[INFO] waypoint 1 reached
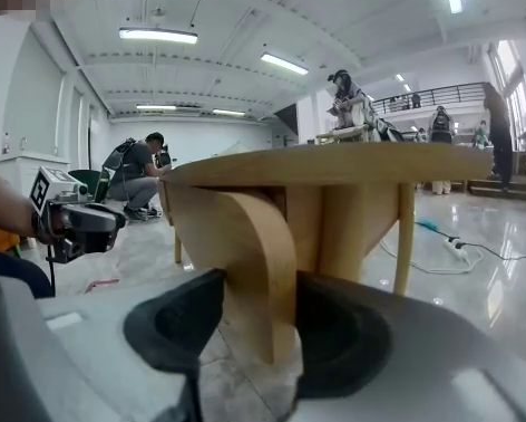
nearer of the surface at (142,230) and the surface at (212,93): The surface at (142,230)
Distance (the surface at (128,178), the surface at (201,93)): 13.4 feet
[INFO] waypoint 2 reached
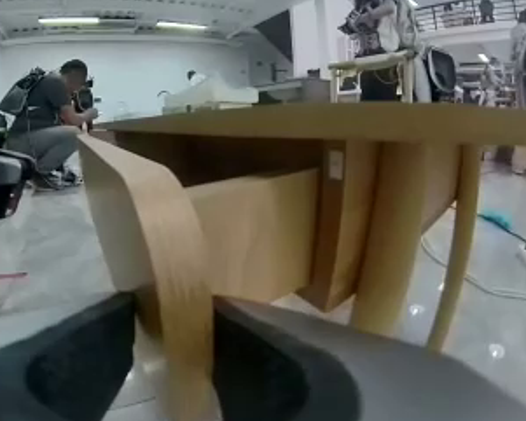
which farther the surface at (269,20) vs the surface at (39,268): The surface at (269,20)
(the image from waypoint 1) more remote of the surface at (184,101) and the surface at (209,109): The surface at (209,109)
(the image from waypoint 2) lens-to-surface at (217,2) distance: 14.2 feet
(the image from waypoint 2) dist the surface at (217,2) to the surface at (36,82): 15.2 feet
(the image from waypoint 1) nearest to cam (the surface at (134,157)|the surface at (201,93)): The surface at (134,157)
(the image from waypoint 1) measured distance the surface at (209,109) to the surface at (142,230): 16.2 feet
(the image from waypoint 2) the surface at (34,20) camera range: 9.6 feet
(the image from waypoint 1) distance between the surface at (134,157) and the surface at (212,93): 13.2 feet
